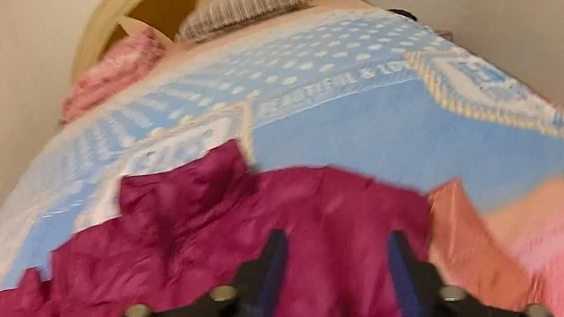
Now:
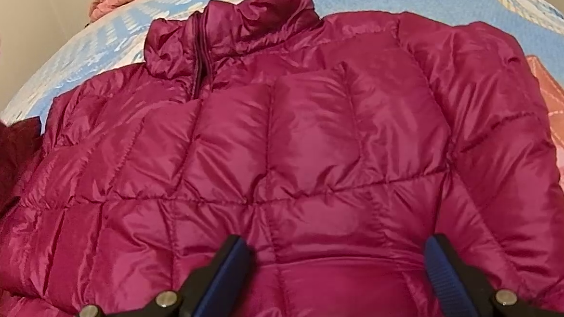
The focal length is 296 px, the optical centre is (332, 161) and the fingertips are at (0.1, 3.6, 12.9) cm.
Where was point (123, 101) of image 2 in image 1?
[112, 264]
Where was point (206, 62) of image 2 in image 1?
[170, 241]
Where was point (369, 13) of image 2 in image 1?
[296, 171]
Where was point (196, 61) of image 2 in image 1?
[162, 240]
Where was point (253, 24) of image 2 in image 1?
[199, 201]
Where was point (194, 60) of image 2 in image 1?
[160, 237]
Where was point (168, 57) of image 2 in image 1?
[139, 227]
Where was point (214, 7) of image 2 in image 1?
[164, 184]
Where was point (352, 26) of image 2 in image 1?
[283, 190]
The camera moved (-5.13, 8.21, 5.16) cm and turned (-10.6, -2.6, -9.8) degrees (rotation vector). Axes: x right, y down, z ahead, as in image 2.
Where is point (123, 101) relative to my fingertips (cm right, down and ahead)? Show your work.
Same point in image 1: (112, 264)
Lens distortion: too large to triangulate
Depth by eye ≈ 22.3 cm
Right of the camera ≈ -19.7 cm
Down from the camera ≈ -5.6 cm
Offset = (right, down, depth) - fingertips = (-19.7, -5.6, 22.3) - (0.1, 3.6, 12.9) = (-19.8, -9.2, 9.4) cm
Between the fingers? no
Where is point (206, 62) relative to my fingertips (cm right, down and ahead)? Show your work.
Same point in image 1: (170, 241)
Lens distortion: too large to triangulate
Depth by eye ≈ 21.6 cm
Right of the camera ≈ -10.2 cm
Down from the camera ≈ -8.1 cm
Offset = (right, down, depth) - fingertips = (-10.2, -8.1, 21.6) - (0.1, 3.6, 12.9) = (-10.3, -11.7, 8.7) cm
Between the fingers? no
